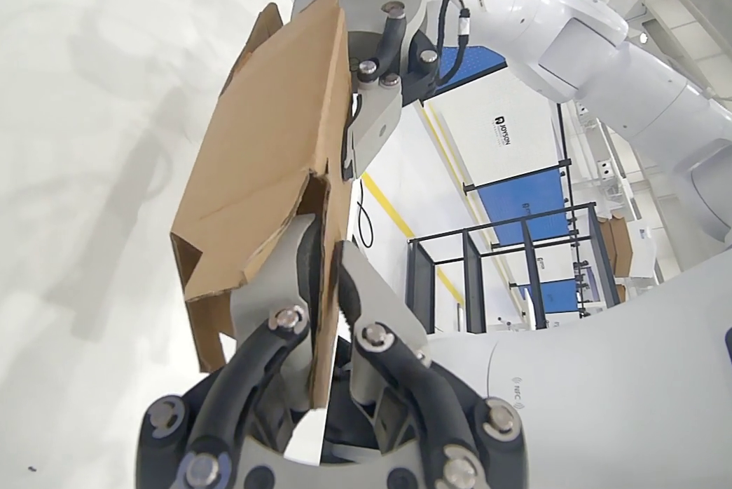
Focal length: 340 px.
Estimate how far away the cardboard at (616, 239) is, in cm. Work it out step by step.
Actual size ≈ 29.5 cm
Opposite edges: (612, 217), (624, 277)
Size in pixels = √((624 - 612)² + (277 - 217)²) = 61 px
Distance = focal length × actual size / size in pixels = 340 × 29.5 / 61 = 164.4 cm
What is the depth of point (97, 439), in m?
0.202
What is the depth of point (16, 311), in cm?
18.1
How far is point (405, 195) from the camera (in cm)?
239.8
